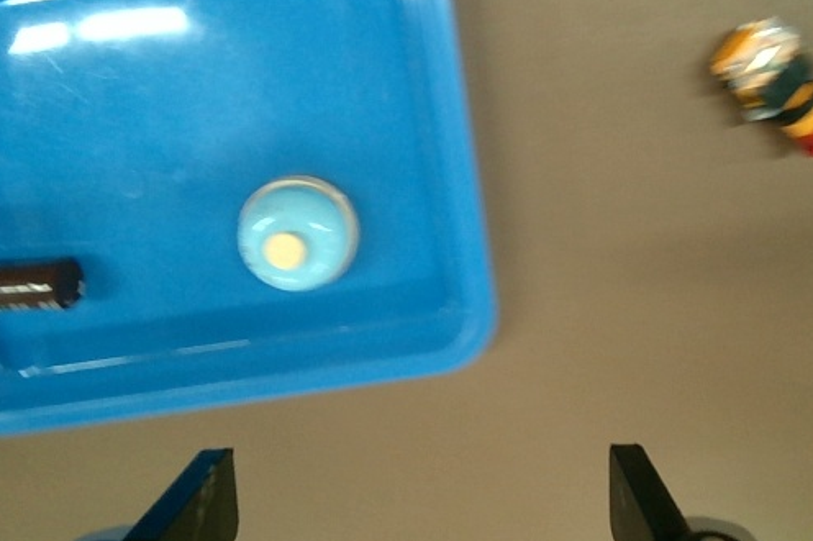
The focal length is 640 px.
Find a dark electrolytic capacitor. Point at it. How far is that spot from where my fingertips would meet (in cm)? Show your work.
Where the fingertips would meet: pixel (422, 458), depth ≈ 16.4 cm
Dark electrolytic capacitor: pixel (4, 286), depth ≈ 34.8 cm
Forward = object depth - fingertip depth = 34.8 - 16.4 = 18.4 cm
Right of the fingertips ≈ -24.4 cm
Down from the fingertips ≈ -2.7 cm
Distance = √(forward² + right² + down²) = √(18.4² + (-24.4)² + (-2.7)²) = 30.7 cm
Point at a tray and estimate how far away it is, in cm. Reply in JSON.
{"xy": [145, 64], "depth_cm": 34.3}
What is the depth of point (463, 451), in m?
0.417
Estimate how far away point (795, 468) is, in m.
0.427
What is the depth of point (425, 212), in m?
0.369
